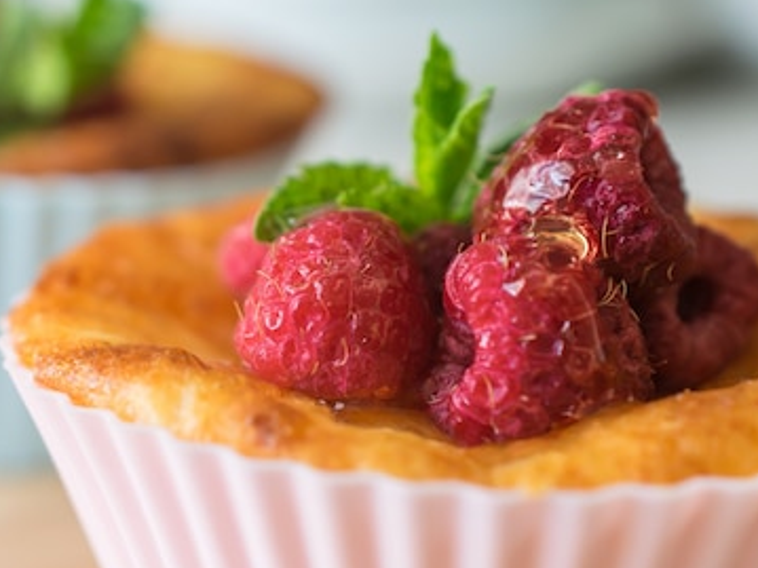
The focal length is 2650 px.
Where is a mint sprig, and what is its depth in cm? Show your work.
Position in the image: (433, 161)
Edge pixels: (256, 237), (590, 81)
Apparent size = √((590 − 256)² + (237 − 81)²) = 369 px
True size ≈ 3.1 cm
Distance from the camera = focal length × true size / apparent size = 2650 × 3.1 / 369 = 22.3 cm
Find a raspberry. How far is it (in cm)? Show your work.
Position in the image: (531, 343)
Edge pixels: (425, 389), (626, 303)
Apparent size = √((626 − 425)² + (389 − 303)²) = 219 px
True size ≈ 1.6 cm
Distance from the camera = focal length × true size / apparent size = 2650 × 1.6 / 219 = 19.4 cm
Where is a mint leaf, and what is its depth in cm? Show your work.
Position in the image: (446, 134)
Edge pixels: (438, 34), (448, 218)
Apparent size = √((448 − 438)² + (218 − 34)²) = 184 px
True size ≈ 1.5 cm
Distance from the camera = focal length × true size / apparent size = 2650 × 1.5 / 184 = 21.6 cm
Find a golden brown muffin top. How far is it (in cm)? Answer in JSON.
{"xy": [125, 138], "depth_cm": 28.4}
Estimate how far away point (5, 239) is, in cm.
27.6
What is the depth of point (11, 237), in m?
0.28
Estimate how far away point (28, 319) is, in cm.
21.9
